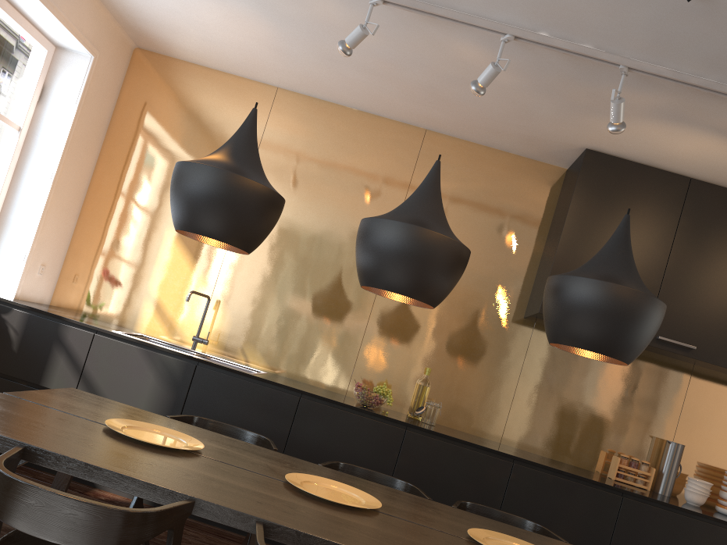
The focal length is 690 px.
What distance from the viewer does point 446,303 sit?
4.64 meters

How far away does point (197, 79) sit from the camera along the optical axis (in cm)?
492

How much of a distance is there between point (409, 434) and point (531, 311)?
1185mm

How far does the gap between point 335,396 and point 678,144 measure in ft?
7.99

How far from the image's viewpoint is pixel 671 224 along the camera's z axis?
4177 mm

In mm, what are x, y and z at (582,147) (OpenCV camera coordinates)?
(1343, -762, 4297)

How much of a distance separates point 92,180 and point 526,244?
3021mm

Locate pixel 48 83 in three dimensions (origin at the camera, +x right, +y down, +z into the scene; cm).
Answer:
(-199, -119, 446)

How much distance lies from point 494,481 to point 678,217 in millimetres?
1935

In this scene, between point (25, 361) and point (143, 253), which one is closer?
point (25, 361)

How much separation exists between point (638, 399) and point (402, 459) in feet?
5.72

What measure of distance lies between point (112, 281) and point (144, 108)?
4.04ft

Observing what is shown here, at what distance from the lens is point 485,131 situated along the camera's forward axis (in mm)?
4520

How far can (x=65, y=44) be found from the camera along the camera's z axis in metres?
4.39

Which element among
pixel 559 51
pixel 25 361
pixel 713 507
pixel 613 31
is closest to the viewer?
pixel 613 31

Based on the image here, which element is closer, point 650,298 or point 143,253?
point 650,298

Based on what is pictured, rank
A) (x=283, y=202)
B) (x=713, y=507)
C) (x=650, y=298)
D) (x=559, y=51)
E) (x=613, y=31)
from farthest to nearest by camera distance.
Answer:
(x=713, y=507), (x=559, y=51), (x=613, y=31), (x=283, y=202), (x=650, y=298)

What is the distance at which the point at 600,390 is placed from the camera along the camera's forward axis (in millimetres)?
4525

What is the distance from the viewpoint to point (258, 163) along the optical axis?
2514mm

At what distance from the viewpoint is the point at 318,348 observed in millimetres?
4638

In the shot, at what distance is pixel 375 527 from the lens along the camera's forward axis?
210 cm

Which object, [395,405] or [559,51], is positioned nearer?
[559,51]

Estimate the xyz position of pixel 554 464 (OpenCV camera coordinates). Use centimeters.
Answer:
(114, 114, 404)
